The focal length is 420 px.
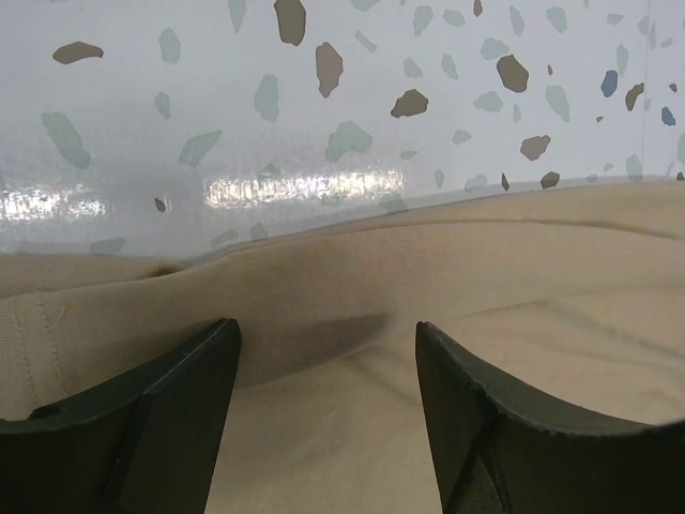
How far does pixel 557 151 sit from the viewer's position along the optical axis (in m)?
0.221

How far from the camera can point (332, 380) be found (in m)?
0.183

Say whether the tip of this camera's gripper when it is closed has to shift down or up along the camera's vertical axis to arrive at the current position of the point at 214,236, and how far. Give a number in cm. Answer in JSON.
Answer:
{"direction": "up", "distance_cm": 3.4}

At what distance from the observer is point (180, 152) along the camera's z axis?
150 mm

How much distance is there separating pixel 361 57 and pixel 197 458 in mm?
157

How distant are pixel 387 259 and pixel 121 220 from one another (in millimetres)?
101

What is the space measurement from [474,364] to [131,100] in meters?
0.139

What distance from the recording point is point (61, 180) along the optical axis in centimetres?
13.7

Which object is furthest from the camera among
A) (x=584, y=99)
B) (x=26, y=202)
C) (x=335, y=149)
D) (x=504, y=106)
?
(x=584, y=99)

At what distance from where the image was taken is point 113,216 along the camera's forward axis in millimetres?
144

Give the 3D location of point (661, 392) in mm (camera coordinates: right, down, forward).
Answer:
(211, 89, 279)

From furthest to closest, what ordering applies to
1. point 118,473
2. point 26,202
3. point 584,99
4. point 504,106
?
point 584,99
point 504,106
point 26,202
point 118,473

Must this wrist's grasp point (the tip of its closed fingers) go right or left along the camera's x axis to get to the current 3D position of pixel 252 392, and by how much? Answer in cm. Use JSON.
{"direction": "left", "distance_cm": 3.1}

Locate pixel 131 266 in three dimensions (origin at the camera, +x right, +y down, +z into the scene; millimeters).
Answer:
(-76, 2, 144)

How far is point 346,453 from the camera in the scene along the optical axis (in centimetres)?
19.0

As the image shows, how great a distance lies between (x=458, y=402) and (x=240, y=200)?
10.9cm

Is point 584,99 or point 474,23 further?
point 584,99

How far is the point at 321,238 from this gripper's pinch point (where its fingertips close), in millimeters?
36

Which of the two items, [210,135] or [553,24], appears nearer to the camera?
[210,135]

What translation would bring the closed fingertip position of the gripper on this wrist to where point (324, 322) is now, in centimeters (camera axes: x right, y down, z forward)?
(-0.2, 0.1, 2.0)

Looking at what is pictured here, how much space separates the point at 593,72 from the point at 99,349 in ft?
0.882

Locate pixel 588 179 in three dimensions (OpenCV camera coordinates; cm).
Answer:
(13.4, -4.6, 23.3)

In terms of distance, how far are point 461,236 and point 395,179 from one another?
40 mm

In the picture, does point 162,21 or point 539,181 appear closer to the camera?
point 162,21

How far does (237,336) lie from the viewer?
5.60 inches

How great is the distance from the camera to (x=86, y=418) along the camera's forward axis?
0.065m

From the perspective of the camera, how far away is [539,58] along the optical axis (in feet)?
0.688
